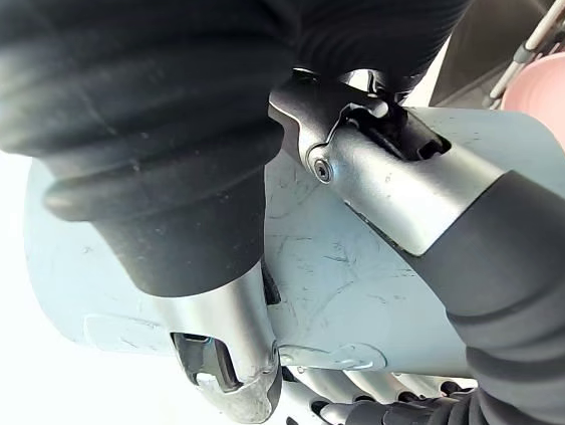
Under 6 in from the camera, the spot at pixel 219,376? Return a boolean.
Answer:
true
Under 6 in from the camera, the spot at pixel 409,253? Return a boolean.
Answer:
true
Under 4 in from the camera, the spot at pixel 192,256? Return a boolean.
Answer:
true
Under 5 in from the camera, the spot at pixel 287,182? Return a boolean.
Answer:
true
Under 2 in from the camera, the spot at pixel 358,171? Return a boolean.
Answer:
false
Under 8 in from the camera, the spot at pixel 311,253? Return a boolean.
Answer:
true
